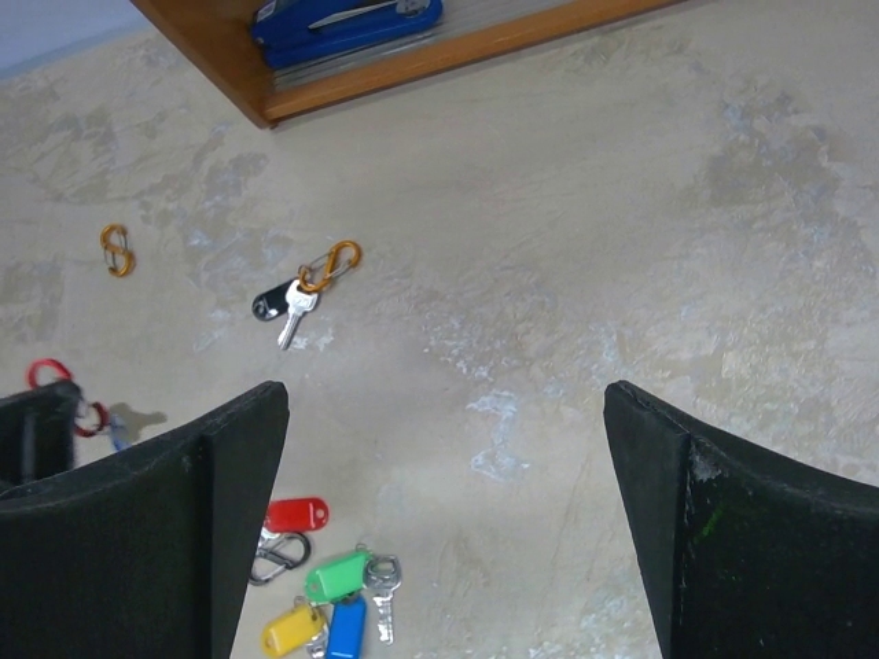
Q1. If the gripper was sweeping rightward in the camera view to line up with the green key located at (334, 580) and stopped now, which describes its error, overshot or stopped short?
A1. Overshot.

Q2. When listing objects in order starting from the image's right edge, does the blue stapler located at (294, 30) come after or before the gripper?
A2. After.

